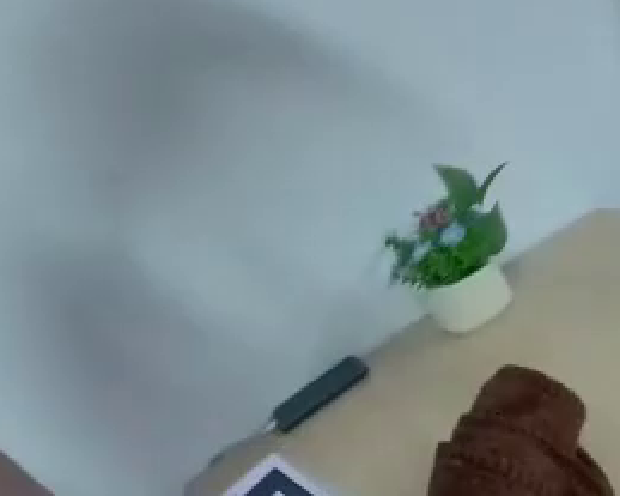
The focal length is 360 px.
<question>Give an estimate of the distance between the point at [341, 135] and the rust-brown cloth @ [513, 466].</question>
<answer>56.9 centimetres.</answer>
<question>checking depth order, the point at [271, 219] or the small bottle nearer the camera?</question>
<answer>Not found.</answer>
